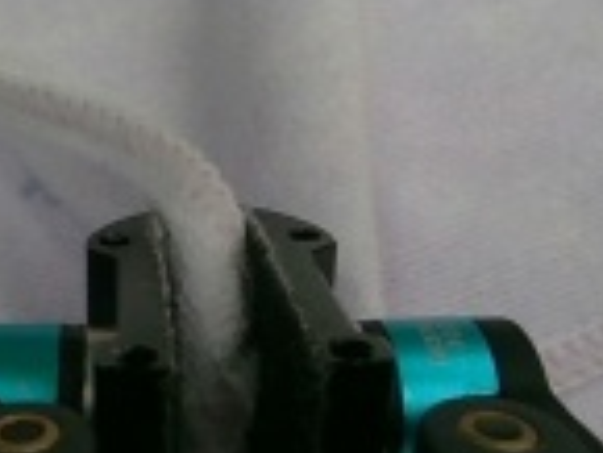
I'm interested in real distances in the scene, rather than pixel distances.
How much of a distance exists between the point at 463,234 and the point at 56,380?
3.36 inches

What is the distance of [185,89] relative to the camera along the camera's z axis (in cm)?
16.4

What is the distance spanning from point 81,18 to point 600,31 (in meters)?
0.097

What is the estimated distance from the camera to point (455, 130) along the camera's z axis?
0.162 metres

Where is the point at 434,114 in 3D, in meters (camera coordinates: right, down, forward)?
(0.022, -0.019, 0.164)

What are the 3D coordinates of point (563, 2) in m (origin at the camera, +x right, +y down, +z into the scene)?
(0.047, -0.042, 0.184)

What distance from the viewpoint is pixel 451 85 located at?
16.9cm

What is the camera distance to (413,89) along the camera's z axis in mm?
165

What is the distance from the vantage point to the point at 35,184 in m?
0.151

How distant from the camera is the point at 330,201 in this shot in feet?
0.465

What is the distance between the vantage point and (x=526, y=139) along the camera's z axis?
0.163m

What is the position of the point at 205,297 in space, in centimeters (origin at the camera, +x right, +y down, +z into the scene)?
(-1.1, 0.8, 10.3)

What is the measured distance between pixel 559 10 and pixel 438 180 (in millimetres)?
50

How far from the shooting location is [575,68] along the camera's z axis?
17.9 centimetres

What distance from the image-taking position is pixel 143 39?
16.8 cm
